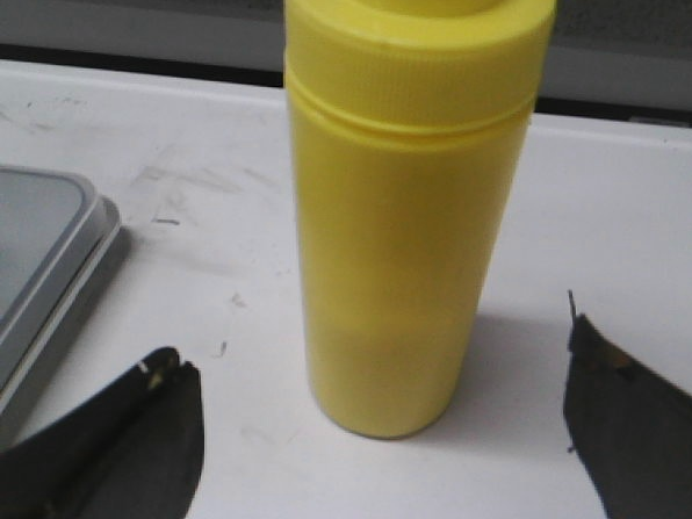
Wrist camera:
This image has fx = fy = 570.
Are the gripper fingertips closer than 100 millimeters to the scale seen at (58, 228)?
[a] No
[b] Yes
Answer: [a]
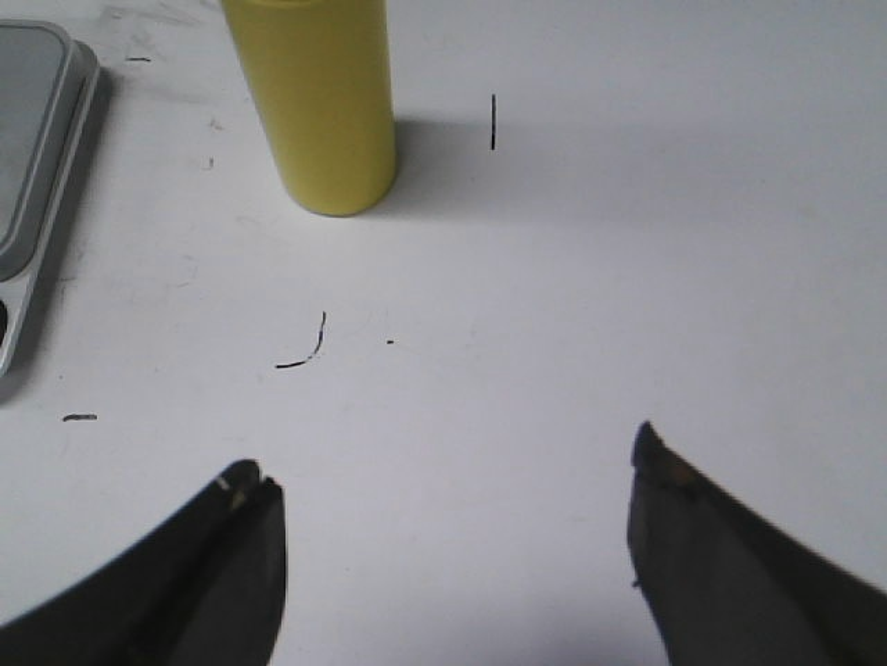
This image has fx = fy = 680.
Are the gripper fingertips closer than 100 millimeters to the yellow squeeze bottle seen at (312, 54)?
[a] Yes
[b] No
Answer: [b]
